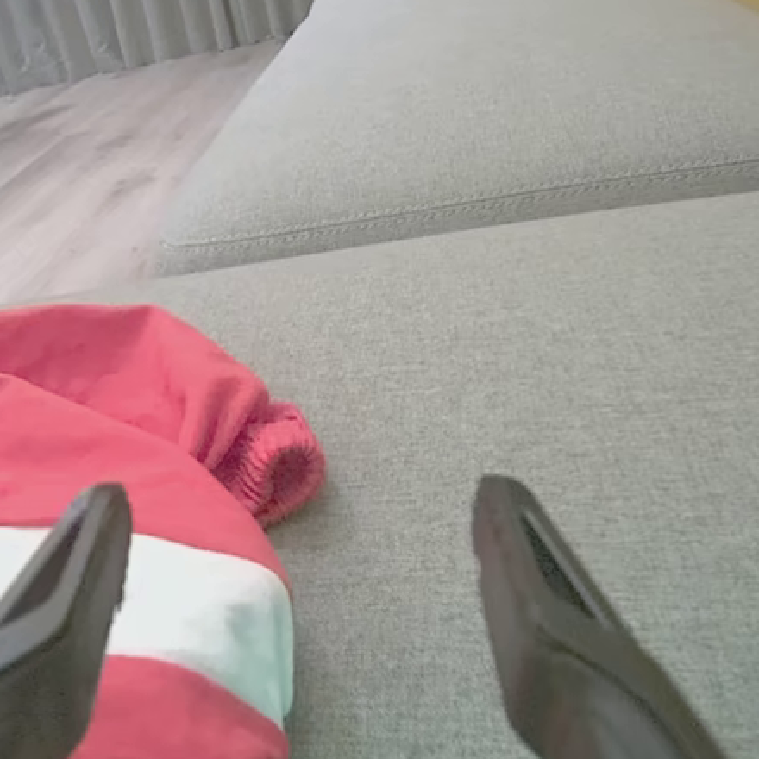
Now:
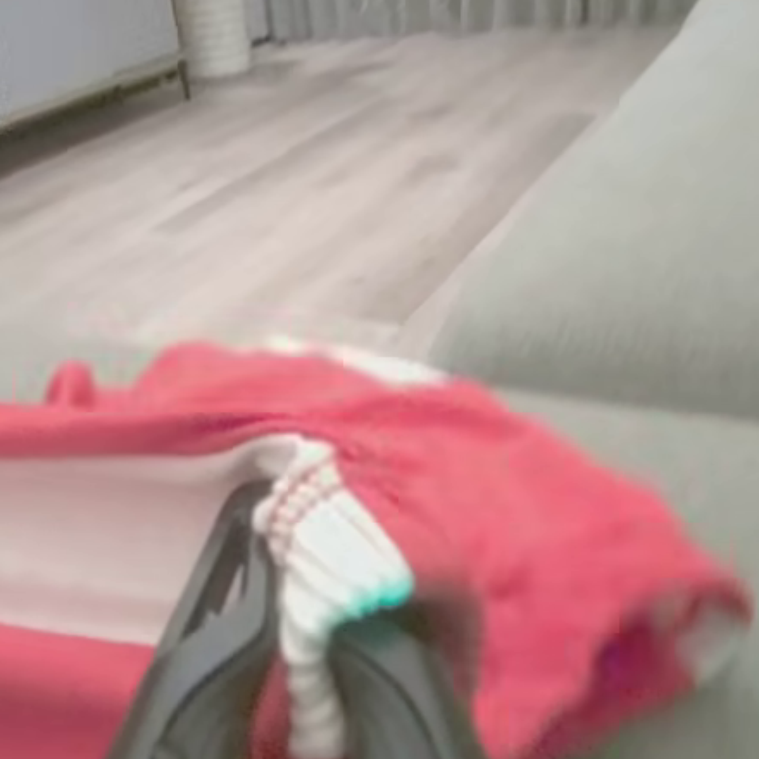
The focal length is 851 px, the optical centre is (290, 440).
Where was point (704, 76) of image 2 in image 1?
[316, 46]
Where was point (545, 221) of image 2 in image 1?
[207, 166]
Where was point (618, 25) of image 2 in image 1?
[265, 40]
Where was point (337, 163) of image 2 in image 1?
[36, 200]
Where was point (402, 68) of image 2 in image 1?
[79, 108]
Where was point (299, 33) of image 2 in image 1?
out of view
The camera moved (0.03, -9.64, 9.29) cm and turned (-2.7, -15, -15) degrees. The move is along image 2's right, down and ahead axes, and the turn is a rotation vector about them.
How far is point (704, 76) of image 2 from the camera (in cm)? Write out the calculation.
Same point in image 1: (316, 46)
Lens distortion: small
Without the rotation = (316, 46) rotated by (2.7, 15, 15) degrees = (665, 23)
Shift in y = 23 - 76 = -53 px
Pixels from centre = 23 - 440 = -417 px
Depth = (focal length * move down - pixels from centre * move ahead) / shift = (851 * (-9.64) - (-417) * 9.29) / (-53) = (-8203.64 - (-3873.93)) / (-53) = -4329.71 / (-53) = 81.7 cm
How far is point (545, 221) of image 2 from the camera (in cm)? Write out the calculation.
Same point in image 1: (207, 166)
Lens distortion: small
Without the rotation = (207, 166) rotated by (2.7, 15, 15) degrees = (512, 132)
Shift in y = 132 - 221 = -89 px
Pixels from centre = 132 - 440 = -308 px
Depth = (focal length * move down - pixels from centre * move ahead) / shift = (851 * (-9.64) - (-308) * 9.29) / (-89) = (-8203.64 - (-2861.32)) / (-89) = -5342.32 / (-89) = 60.0 cm
